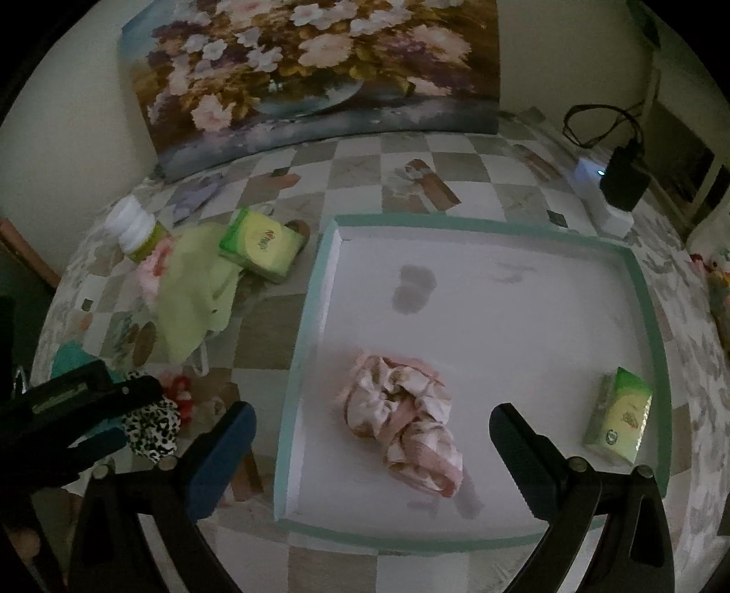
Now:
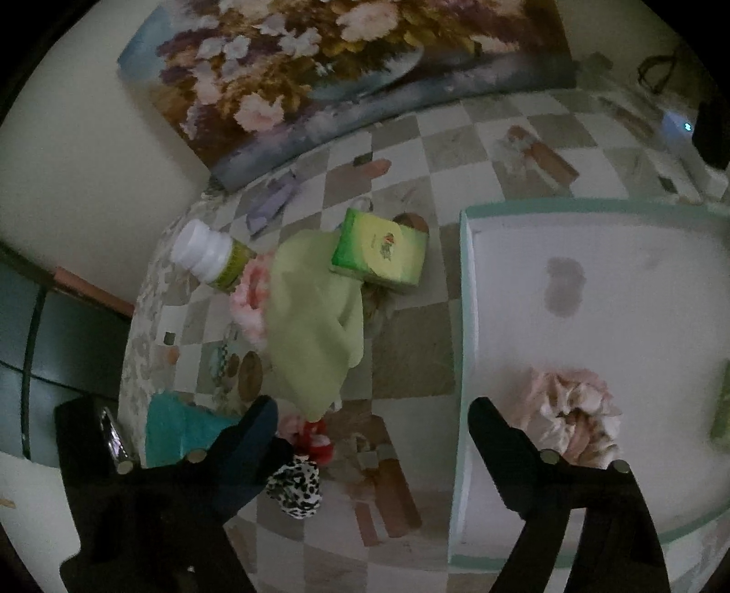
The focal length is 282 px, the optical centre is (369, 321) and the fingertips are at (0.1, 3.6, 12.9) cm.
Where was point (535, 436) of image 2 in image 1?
[354, 404]
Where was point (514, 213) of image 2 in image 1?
[378, 224]
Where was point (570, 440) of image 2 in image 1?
[391, 414]
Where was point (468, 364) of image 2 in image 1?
[305, 340]
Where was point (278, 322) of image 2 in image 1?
[167, 288]
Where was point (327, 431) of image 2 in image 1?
[191, 389]
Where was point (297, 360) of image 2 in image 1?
[173, 317]
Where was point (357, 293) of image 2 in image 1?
[235, 275]
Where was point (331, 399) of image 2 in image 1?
[192, 352]
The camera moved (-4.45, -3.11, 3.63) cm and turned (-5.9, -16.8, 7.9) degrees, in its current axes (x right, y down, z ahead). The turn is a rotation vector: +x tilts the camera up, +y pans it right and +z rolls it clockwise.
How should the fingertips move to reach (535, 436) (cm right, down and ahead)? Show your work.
Same point in image 1: (354, 404)
Lens distortion: too large to triangulate
Depth by eye ≈ 12.2 cm
Right of the camera ≈ 8.8 cm
Down from the camera ≈ 6.1 cm
Offset = (right, down, depth) - fingertips = (8.8, 6.1, 12.2) - (0.1, 3.6, 12.9) = (8.7, 2.5, -0.7) cm
Would the fingertips close on that exact spot? no
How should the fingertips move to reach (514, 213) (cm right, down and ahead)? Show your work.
Same point in image 1: (378, 224)
Lens distortion: too large to triangulate
Depth by eye ≈ 17.2 cm
Right of the camera ≈ 10.4 cm
Down from the camera ≈ -7.7 cm
Offset = (right, down, depth) - fingertips = (10.4, -7.7, 17.2) - (0.1, 3.6, 12.9) = (10.3, -11.3, 4.3) cm
Would the fingertips close on that exact spot? no
